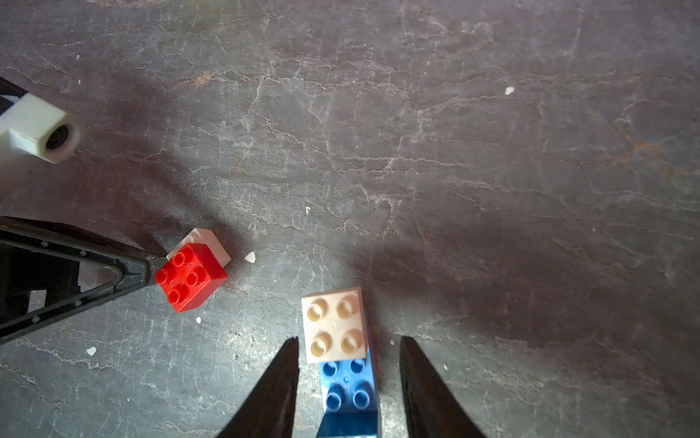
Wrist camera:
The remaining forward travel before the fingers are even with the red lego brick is 68 millimeters.
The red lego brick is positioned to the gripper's left.
